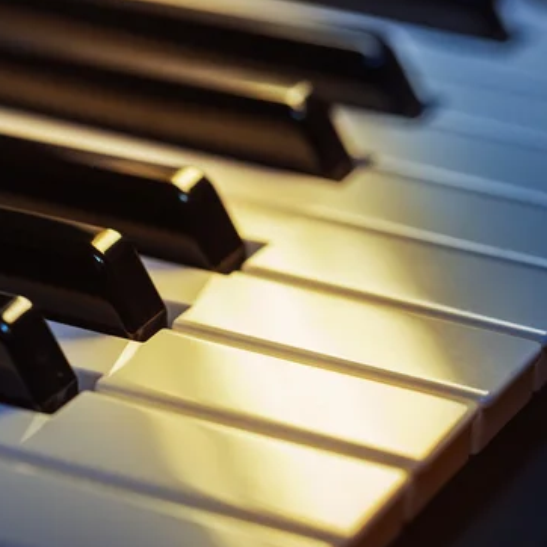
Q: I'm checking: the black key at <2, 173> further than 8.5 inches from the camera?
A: Yep.
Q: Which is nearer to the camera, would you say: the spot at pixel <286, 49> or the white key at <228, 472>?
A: The white key at <228, 472>.
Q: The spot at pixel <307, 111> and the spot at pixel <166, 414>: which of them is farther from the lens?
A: The spot at pixel <307, 111>.
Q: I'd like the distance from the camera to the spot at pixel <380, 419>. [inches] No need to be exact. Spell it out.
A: Thirteen inches.
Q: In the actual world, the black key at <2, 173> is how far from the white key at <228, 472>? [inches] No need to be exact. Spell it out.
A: Four inches.
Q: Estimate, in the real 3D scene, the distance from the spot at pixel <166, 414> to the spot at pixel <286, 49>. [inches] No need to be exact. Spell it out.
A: Five inches.
